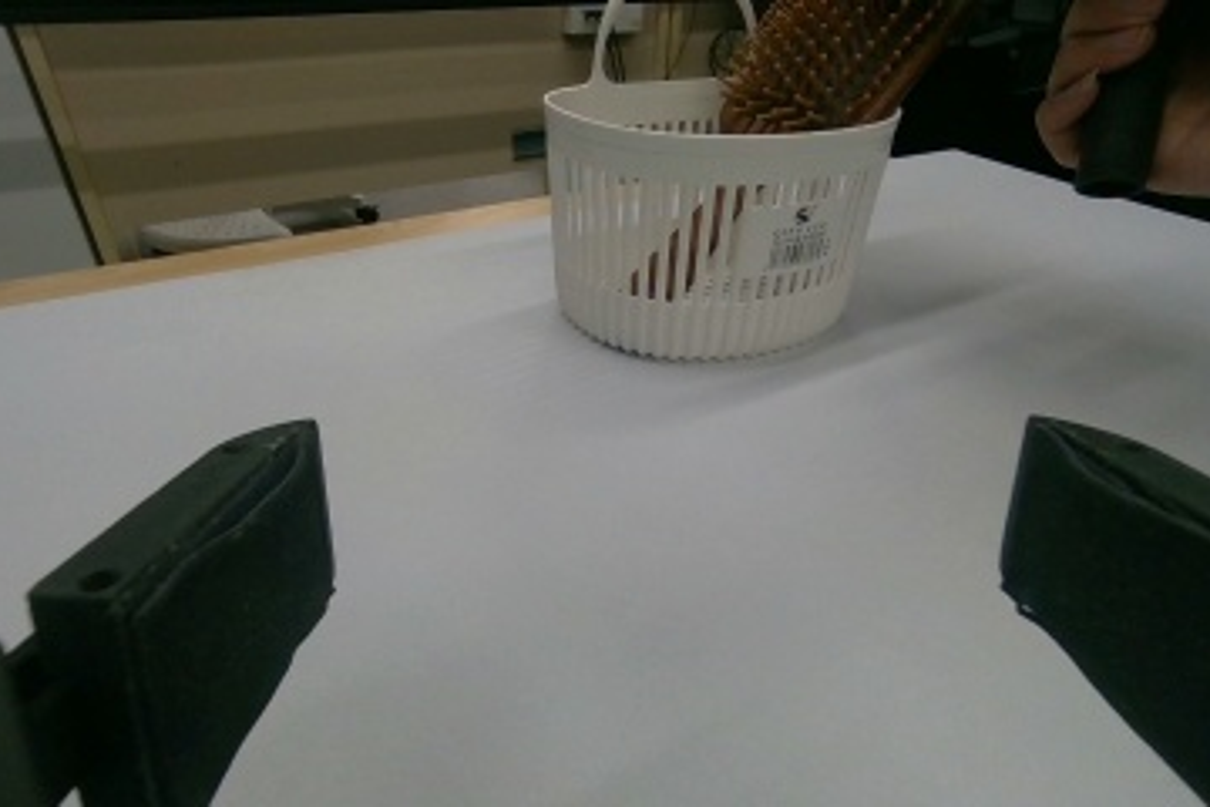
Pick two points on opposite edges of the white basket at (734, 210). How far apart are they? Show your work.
True size ≈ 14.9 cm
Edge pixels: (550, 146), (855, 271)
Size in the image = √((855 - 550)² + (271 - 146)²) = 330 px
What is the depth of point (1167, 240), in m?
0.47
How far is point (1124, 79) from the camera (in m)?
0.28
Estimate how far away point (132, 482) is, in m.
0.26
